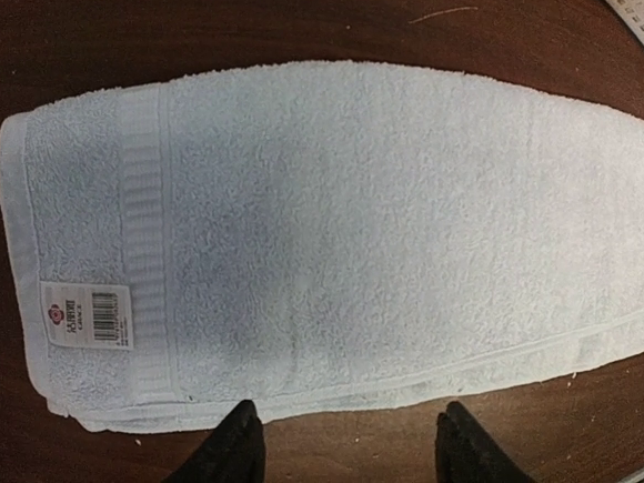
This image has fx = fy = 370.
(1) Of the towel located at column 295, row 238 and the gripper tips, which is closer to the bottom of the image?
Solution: the gripper tips
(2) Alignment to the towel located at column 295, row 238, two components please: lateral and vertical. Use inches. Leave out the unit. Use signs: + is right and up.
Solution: -1.0, +0.6
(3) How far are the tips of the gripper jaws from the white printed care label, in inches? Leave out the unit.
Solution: 5.1
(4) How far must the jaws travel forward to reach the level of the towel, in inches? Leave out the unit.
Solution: 3.4
